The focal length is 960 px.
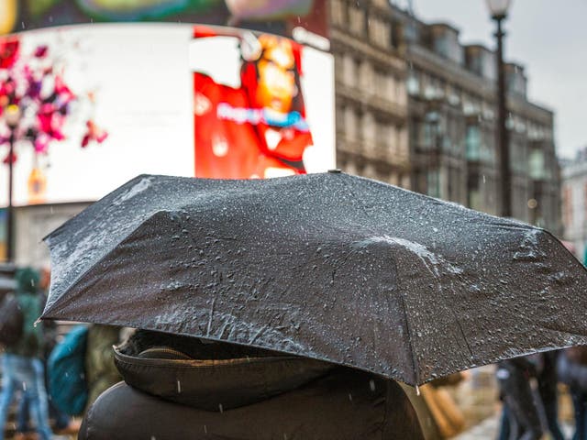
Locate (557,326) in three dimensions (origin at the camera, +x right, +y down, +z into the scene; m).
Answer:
(0.73, 0.29, 2.64)

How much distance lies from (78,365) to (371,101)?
40306mm

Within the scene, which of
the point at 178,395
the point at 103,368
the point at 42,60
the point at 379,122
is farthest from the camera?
the point at 379,122

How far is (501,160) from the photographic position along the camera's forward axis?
1230 centimetres

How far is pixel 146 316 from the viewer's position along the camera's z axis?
2.41m

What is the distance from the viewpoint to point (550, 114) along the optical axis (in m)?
78.1

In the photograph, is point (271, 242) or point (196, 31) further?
point (196, 31)

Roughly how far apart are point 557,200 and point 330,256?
75884 mm

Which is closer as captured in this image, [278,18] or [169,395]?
[169,395]

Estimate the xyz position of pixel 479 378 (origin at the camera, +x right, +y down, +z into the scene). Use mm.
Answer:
(3273, 2788, 16938)

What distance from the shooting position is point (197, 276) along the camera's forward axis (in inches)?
96.7

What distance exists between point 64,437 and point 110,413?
7.84 meters

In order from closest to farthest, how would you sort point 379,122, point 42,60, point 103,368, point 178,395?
point 178,395
point 103,368
point 42,60
point 379,122

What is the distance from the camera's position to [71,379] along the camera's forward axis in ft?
17.0

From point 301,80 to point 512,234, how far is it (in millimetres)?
30884

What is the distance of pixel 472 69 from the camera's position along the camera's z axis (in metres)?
62.3

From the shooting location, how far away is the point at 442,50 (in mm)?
57531

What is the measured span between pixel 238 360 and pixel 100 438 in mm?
444

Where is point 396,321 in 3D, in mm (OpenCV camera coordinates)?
(240, 236, 2234)

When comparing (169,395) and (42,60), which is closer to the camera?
(169,395)

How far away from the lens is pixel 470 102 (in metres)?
60.9

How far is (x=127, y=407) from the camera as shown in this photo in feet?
8.02

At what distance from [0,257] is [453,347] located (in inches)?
1328
